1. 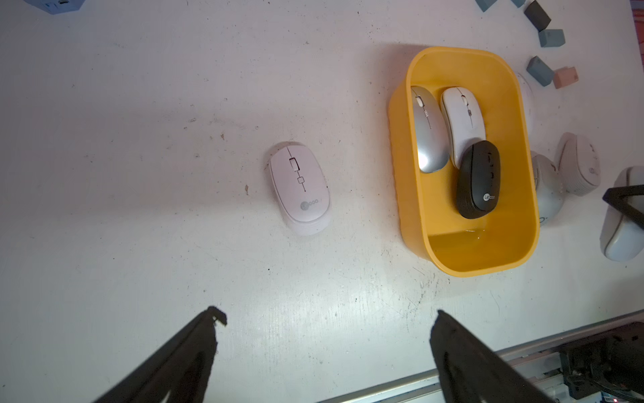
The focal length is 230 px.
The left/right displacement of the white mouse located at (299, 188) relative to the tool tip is 2.4 cm to the left.
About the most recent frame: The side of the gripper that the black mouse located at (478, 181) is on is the right.
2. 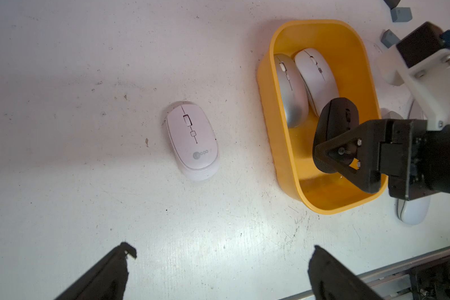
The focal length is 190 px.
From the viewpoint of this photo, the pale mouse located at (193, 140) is 24.4 cm away.
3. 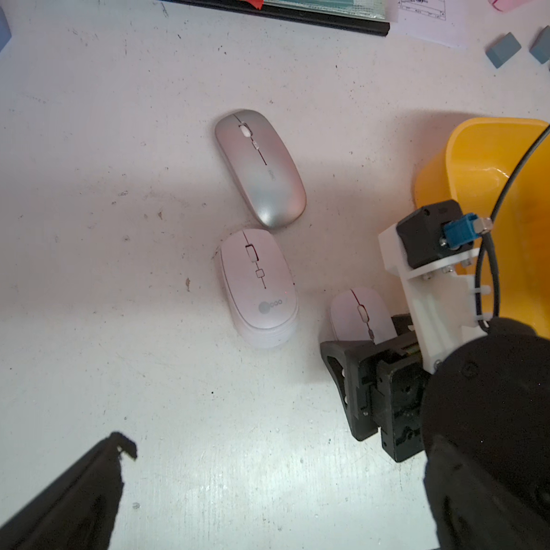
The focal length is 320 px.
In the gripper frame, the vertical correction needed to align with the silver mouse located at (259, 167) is 4.2 cm up.
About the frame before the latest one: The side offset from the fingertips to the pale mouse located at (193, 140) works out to 3.0 cm to the left.
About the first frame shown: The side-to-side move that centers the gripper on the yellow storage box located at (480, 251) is 20.8 cm to the right.
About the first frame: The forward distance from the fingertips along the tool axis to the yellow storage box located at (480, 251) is 17.2 cm.
